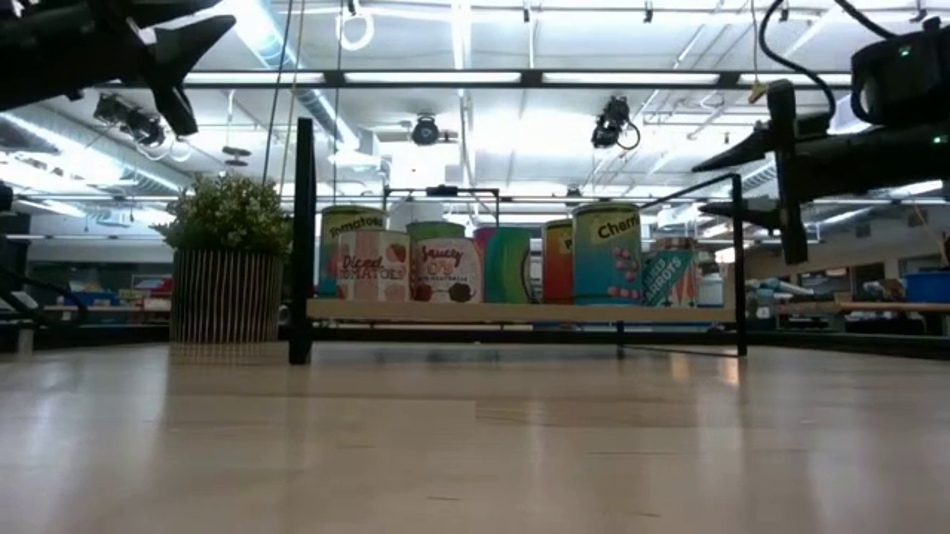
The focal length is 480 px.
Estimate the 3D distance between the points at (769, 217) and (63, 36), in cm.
63.1
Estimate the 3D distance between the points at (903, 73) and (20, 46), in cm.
71.9
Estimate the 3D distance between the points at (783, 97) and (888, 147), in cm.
9.9
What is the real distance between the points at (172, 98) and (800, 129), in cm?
62.6
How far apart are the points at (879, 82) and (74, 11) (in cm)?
67.9
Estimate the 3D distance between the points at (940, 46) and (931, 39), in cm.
1.2
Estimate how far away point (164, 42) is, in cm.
42.3
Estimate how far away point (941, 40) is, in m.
0.427
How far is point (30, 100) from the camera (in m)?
0.387
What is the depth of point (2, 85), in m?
0.366
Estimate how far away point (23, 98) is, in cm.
38.1
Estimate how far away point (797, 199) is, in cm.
47.9
